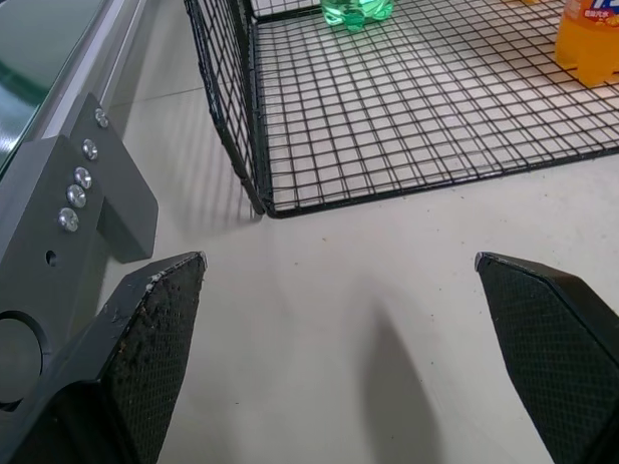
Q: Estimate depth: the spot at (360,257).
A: 6.6 inches
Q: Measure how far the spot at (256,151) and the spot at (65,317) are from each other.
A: 5.5 inches
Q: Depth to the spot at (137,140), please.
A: 10.2 inches
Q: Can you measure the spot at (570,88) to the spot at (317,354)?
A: 8.5 inches
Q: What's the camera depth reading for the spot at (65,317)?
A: 4.8 inches
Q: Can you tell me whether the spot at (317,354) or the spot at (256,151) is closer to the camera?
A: the spot at (317,354)
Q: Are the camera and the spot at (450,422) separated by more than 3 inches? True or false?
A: true
